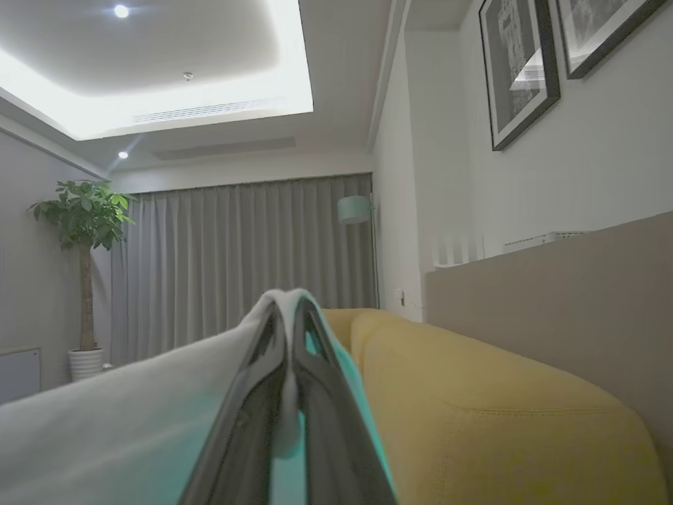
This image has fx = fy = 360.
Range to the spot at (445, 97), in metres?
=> 1.994 m
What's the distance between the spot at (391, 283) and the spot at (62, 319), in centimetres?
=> 302.4 cm
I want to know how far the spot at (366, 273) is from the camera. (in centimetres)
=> 388.5 cm
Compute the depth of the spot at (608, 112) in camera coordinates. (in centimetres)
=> 98.8 cm
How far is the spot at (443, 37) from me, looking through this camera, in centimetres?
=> 205.1 cm
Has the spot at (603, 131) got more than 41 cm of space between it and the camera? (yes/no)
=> Yes
